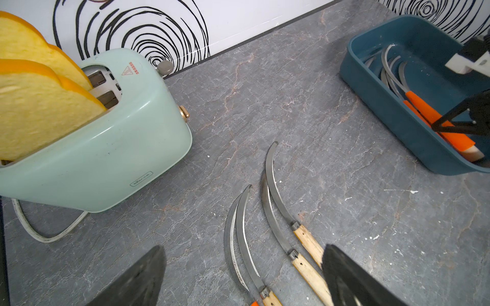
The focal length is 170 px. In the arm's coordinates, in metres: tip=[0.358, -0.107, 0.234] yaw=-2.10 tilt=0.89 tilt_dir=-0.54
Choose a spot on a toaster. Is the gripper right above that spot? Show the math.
Toaster: at (99, 164)
Spot straight below the gripper: (242, 241)
Gap right in the picture ≈ -0.184 m
Gap up in the picture ≈ 0.088 m
Picture right, in the arm's axes = (cos(yaw), sin(yaw)) = (cos(-2.10), sin(-2.10)) = (-0.505, -0.863)
Picture up, in the arm's axes = (-sin(yaw), cos(yaw)) = (0.863, -0.505)
Move = gap right · picture right + gap up · picture up = -0.184 · (-0.505, -0.863) + 0.088 · (0.863, -0.505) = (0.169, 0.114) m
Target = tip + move = (0.358, -0.107) + (0.169, 0.114) = (0.527, 0.007) m
Distance to move = √(0.169² + 0.114²) = 0.204 m
Lined up (within 0.02 m)? 0.204 ≥ 0.02, so no
